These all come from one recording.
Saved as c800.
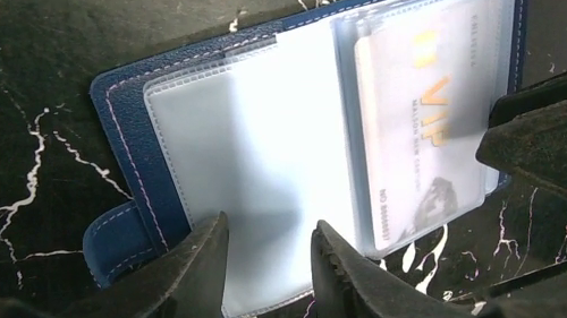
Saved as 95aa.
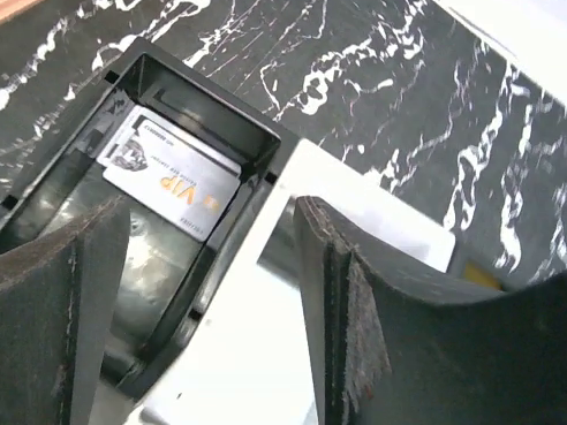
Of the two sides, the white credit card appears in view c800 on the right.
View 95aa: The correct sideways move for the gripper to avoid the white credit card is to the right.
